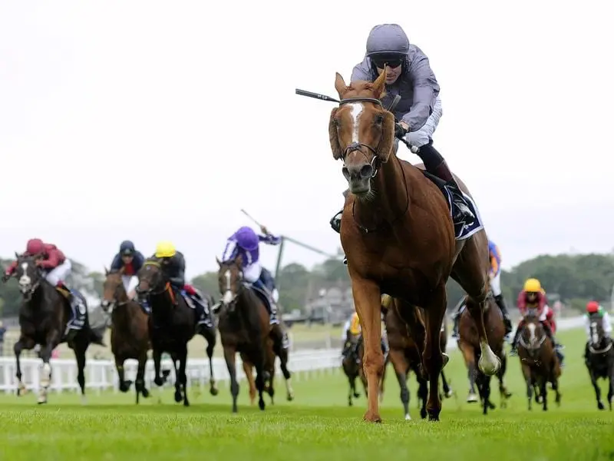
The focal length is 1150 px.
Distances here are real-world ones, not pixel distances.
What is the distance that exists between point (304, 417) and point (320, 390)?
30.0 m

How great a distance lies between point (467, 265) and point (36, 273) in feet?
35.3

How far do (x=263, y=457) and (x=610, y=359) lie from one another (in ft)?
71.0

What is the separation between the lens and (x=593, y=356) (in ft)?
87.1

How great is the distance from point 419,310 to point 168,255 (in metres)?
9.61

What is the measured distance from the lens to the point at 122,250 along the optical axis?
2256 cm

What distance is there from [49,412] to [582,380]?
3242 centimetres

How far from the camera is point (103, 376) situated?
3731 centimetres

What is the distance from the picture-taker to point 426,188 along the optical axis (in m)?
10.1

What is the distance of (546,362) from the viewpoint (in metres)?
24.9

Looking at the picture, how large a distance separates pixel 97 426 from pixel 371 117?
308cm

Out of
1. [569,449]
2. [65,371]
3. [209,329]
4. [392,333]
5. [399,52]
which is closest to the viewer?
[569,449]

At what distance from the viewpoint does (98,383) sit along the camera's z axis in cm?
3666

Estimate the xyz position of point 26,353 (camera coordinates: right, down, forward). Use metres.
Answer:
(-10.64, 4.64, 43.69)

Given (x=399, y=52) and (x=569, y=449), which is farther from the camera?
(x=399, y=52)

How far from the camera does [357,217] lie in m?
9.59

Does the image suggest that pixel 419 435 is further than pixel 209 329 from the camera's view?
No

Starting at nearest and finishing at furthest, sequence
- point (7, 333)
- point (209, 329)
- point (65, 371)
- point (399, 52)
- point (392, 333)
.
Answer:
point (399, 52)
point (392, 333)
point (209, 329)
point (65, 371)
point (7, 333)

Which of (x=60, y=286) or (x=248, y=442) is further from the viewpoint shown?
(x=60, y=286)

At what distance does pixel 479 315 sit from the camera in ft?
39.5

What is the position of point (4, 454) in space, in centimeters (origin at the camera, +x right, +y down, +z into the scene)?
(-156, 115, 593)

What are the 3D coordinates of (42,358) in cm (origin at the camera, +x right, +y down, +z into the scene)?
(-466, 225, 2028)

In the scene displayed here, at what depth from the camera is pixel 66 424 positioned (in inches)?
318
